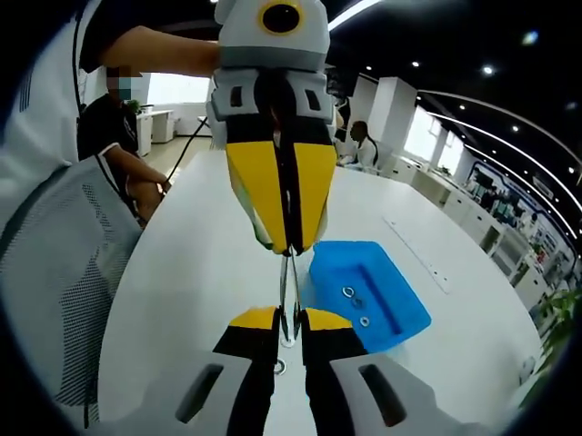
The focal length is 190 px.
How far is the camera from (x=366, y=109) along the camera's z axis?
393.9 cm

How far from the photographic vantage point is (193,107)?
11.198ft

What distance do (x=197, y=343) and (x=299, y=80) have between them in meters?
0.25

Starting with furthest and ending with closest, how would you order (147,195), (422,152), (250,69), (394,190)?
(422,152)
(394,190)
(147,195)
(250,69)

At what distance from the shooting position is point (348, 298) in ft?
0.82

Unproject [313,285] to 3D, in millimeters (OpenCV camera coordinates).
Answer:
(30, 91, 263)

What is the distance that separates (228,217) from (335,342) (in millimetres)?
324

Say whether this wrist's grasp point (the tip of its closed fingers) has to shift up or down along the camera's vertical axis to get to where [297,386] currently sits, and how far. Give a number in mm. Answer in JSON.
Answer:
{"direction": "down", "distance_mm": 103}

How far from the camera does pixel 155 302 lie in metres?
0.17

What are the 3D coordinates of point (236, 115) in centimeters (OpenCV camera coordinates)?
(-2.8, -5.4, 8.4)

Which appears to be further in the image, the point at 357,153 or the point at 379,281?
the point at 357,153

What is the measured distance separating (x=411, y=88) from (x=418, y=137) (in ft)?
4.97

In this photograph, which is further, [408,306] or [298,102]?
[408,306]

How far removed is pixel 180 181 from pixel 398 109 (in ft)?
14.89

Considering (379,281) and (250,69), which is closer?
(250,69)

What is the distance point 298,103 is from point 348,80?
78.07 inches

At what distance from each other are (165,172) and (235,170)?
2.69 meters

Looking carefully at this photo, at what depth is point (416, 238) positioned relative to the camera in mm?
461

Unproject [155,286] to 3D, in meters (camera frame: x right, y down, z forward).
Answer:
(-0.174, 0.083, 0.191)

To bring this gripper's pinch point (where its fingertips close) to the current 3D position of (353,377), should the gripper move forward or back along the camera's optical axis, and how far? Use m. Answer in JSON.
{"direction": "back", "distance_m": 0.080}

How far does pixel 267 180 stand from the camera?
75 millimetres

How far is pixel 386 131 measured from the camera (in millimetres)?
3498

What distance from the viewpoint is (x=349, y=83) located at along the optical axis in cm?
146.5

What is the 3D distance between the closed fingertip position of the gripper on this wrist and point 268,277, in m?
0.14

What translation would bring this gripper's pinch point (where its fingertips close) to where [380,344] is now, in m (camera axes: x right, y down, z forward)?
(0.084, 0.060, 0.022)

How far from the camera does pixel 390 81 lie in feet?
9.91

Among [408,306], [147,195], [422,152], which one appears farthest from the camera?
[422,152]
